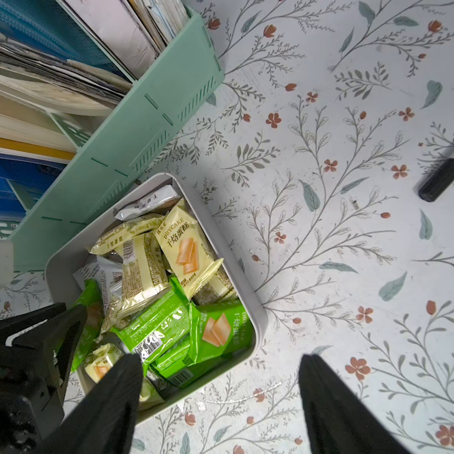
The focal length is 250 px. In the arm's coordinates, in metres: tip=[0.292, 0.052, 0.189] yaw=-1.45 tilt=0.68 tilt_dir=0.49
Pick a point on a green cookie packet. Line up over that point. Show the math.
Green cookie packet: pixel (222, 330)
Going straight down, the gripper lands at: (273, 303)
Offset right in the image: about -0.044 m
Offset up in the image: about -0.020 m
Image right, in the arm's axes = (cos(yaw), sin(yaw)) = (cos(-1.45), sin(-1.45)) = (0.121, -0.993)
Image up, in the arm's axes = (-sin(yaw), cos(yaw)) = (0.993, 0.121)
Move = offset right * image right + offset up * image up = -0.044 * (0.121, -0.993) + (-0.020) * (0.993, 0.121) = (-0.025, 0.041) m
Target = tip + move = (0.292, 0.052) + (-0.025, 0.041) = (0.267, 0.093) m
Length of the move = sqrt((-0.025)^2 + 0.041^2) = 0.048 m
Lined up already (within 0.02 m)? 0.048 >= 0.02, so no
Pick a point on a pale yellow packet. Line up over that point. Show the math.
Pale yellow packet: pixel (111, 241)
Going straight down, the gripper lands at: (273, 303)
Offset right in the image: about -0.162 m
Offset up in the image: about 0.059 m
Image right, in the arm's axes = (cos(yaw), sin(yaw)) = (cos(-1.45), sin(-1.45)) = (0.121, -0.993)
Image up, in the arm's axes = (-sin(yaw), cos(yaw)) = (0.993, 0.121)
Move = offset right * image right + offset up * image up = -0.162 * (0.121, -0.993) + 0.059 * (0.993, 0.121) = (0.039, 0.168) m
Target = tip + move = (0.292, 0.052) + (0.039, 0.168) = (0.331, 0.220) m
Length of the move = sqrt(0.039^2 + 0.168^2) = 0.172 m
Lined up already (within 0.02 m)? 0.172 >= 0.02, so no
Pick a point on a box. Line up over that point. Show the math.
Box: pixel (68, 259)
Going straight down, the gripper lands at: (273, 303)
Offset right in the image: about -0.233 m
Offset up in the image: about 0.042 m
Image right, in the arm's axes = (cos(yaw), sin(yaw)) = (cos(-1.45), sin(-1.45)) = (0.121, -0.993)
Image up, in the arm's axes = (-sin(yaw), cos(yaw)) = (0.993, 0.121)
Move = offset right * image right + offset up * image up = -0.233 * (0.121, -0.993) + 0.042 * (0.993, 0.121) = (0.014, 0.236) m
Target = tip + move = (0.292, 0.052) + (0.014, 0.236) = (0.306, 0.288) m
Length of the move = sqrt(0.014^2 + 0.236^2) = 0.236 m
Lined up already (within 0.02 m)? 0.236 >= 0.02, so no
